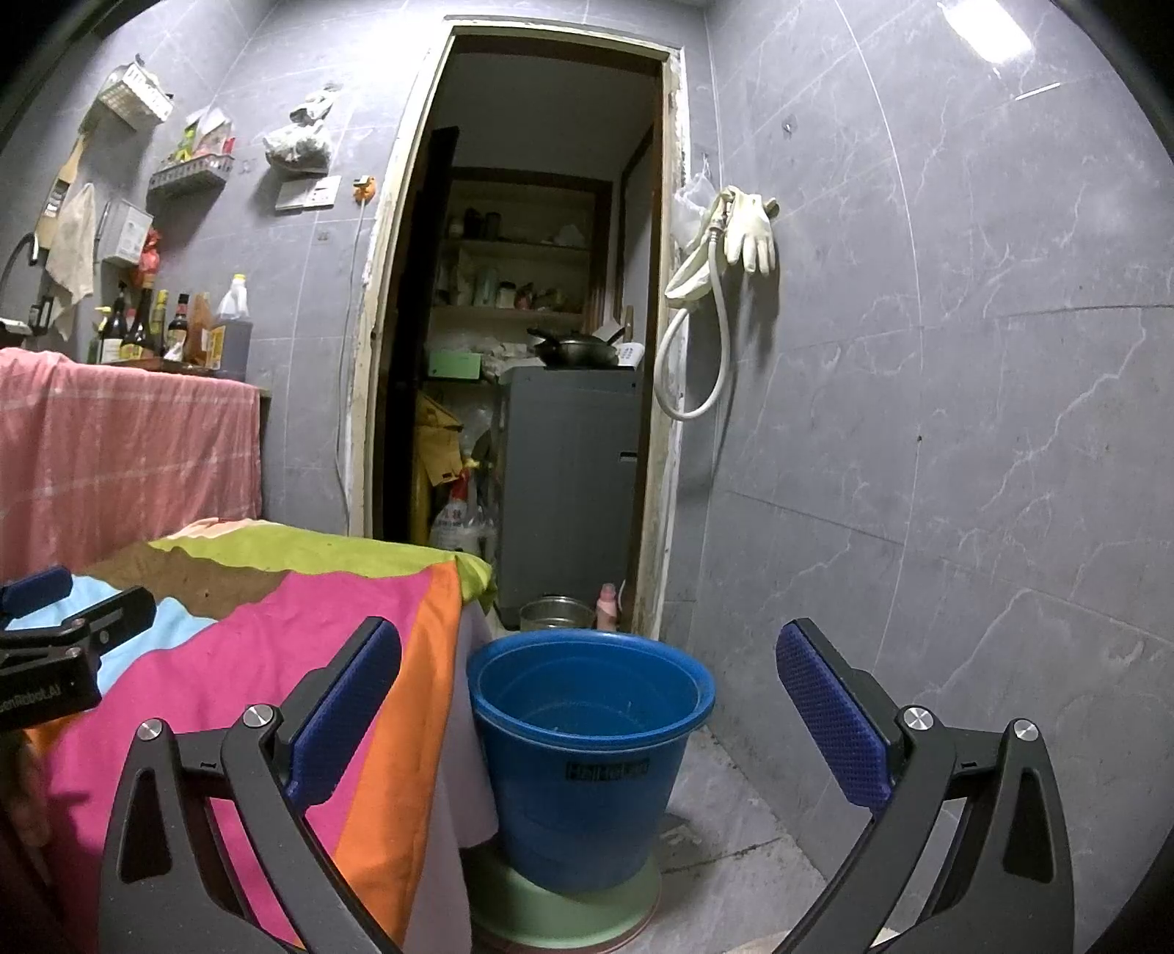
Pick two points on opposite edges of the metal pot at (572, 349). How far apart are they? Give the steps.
Real span ≈ 30.1 cm
Opposite edges: (534, 346), (617, 356)
Span in the image = √((617 − 534)² + (356 − 346)²) = 84 px
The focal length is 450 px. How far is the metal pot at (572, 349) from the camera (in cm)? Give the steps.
Depth = focal length × real span ÷ span in the image = 450 × 30.1 ÷ 84 = 161.2 cm
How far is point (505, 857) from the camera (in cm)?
40.9
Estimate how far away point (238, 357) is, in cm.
69.1
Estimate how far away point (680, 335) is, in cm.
99.6
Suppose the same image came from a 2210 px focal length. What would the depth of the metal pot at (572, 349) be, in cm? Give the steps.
Depth = focal length × real span ÷ span in the image = 2210 × 30.1 ÷ 84 = 791.9 cm
